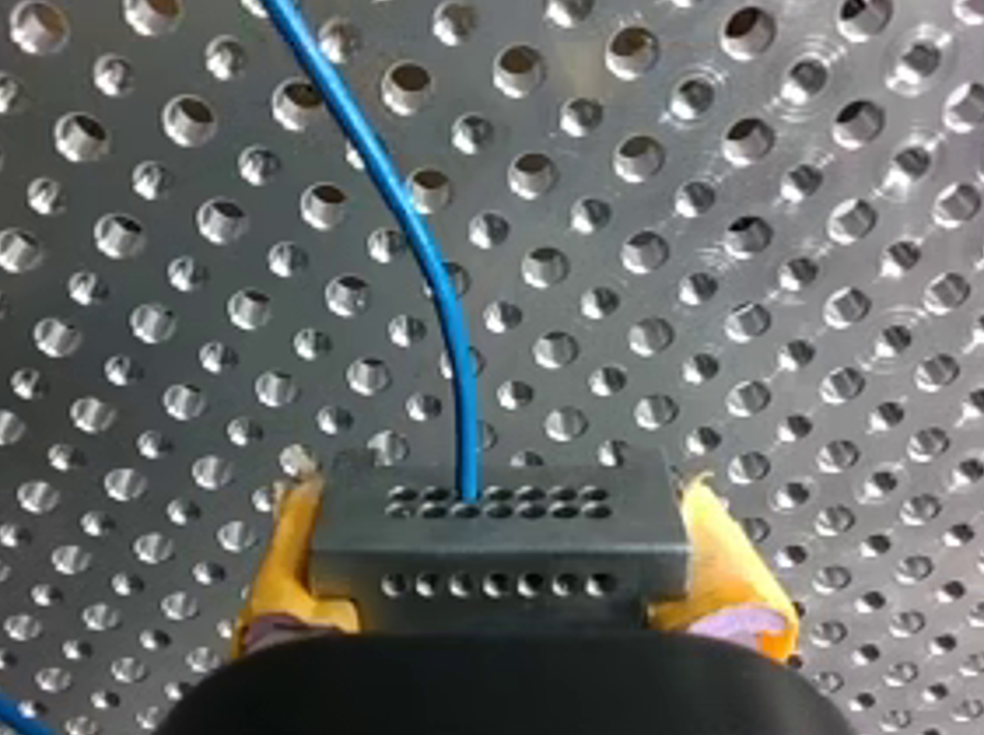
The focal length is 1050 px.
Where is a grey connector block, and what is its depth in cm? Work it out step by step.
Location: (544, 558)
Opposite edges: (313, 542), (684, 542)
Apparent size = 684 - 313 = 371 px
Actual size ≈ 4.1 cm
Distance = focal length × actual size / apparent size = 1050 × 4.1 / 371 = 11.6 cm
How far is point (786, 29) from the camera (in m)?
0.19
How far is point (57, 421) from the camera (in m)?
0.23
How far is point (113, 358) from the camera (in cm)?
22.1
